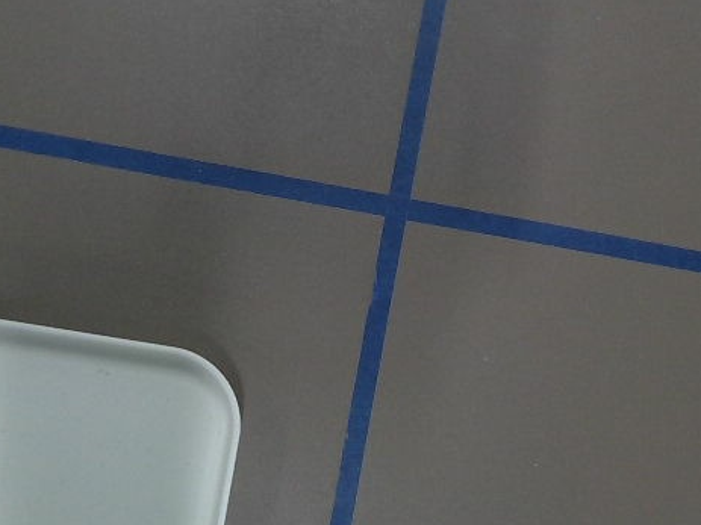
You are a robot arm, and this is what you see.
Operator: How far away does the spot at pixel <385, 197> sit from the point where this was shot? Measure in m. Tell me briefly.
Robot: Around 0.330 m.
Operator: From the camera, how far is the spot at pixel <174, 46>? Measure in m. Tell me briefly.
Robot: Roughly 0.320 m from the viewpoint.
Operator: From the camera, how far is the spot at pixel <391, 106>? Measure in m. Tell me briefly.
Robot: I'd say 0.331 m.
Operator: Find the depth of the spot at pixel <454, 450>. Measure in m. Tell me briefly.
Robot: The spot at pixel <454, 450> sits about 0.331 m away.
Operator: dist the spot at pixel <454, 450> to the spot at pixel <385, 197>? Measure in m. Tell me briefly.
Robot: About 0.124 m apart.
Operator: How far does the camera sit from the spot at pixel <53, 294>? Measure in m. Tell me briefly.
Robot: It's 0.311 m away.
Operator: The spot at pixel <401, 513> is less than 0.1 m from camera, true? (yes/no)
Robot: no
